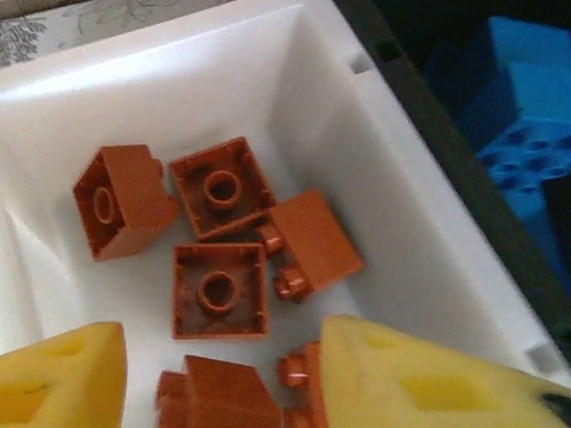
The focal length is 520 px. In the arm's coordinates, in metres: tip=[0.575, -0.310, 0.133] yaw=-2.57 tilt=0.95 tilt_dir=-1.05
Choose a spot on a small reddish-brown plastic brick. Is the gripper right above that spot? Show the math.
Small reddish-brown plastic brick: pixel (125, 204)
Where the gripper would land: (202, 387)
Offset right in the image ≈ -0.028 m
Offset up in the image ≈ 0.053 m
Image right, in the arm's axes = (cos(yaw), sin(yaw)) = (cos(-2.57), sin(-2.57)) = (-0.841, -0.541)
Image up, in the arm's axes = (-sin(yaw), cos(yaw)) = (0.541, -0.841)
Move = offset right × image right + offset up × image up = -0.028 × (-0.841, -0.541) + 0.053 × (0.541, -0.841) = (0.052, -0.029) m
Target = tip + move = (0.575, -0.310) + (0.052, -0.029) = (0.627, -0.339) m
Length of the move = √(0.052² + (-0.029)²) = 0.060 m
Lined up (within 0.02 m)? 0.060 ≥ 0.02, so no
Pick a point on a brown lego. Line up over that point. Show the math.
Brown lego: pixel (302, 227)
Where the gripper would land: (202, 387)
Offset right in the image ≈ 0.033 m
Offset up in the image ≈ 0.048 m
Image right, in the arm's axes = (cos(yaw), sin(yaw)) = (cos(-2.57), sin(-2.57)) = (-0.841, -0.541)
Image up, in the arm's axes = (-sin(yaw), cos(yaw)) = (0.541, -0.841)
Move = offset right × image right + offset up × image up = 0.033 × (-0.841, -0.541) + 0.048 × (0.541, -0.841) = (-0.002, -0.058) m
Target = tip + move = (0.575, -0.310) + (-0.002, -0.058) = (0.573, -0.368) m
Length of the move = √((-0.002)² + (-0.058)²) = 0.058 m
Lined up to begin with (within 0.02 m)? 0.058 ≥ 0.02, so no
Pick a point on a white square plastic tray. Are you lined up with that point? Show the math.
White square plastic tray: pixel (269, 68)
Where the gripper would land: (202, 387)
Offset right in the image ≈ 0.021 m
Offset up in the image ≈ 0.098 m
Image right, in the arm's axes = (cos(yaw), sin(yaw)) = (cos(-2.57), sin(-2.57)) = (-0.841, -0.541)
Image up, in the arm's axes = (-sin(yaw), cos(yaw)) = (0.541, -0.841)
Move = offset right × image right + offset up × image up = 0.021 × (-0.841, -0.541) + 0.098 × (0.541, -0.841) = (0.035, -0.094) m
Target = tip + move = (0.575, -0.310) + (0.035, -0.094) = (0.610, -0.404) m
Length of the move = √(0.035² + (-0.094)²) = 0.100 m
Lined up (within 0.02 m)? 0.100 ≥ 0.02, so no
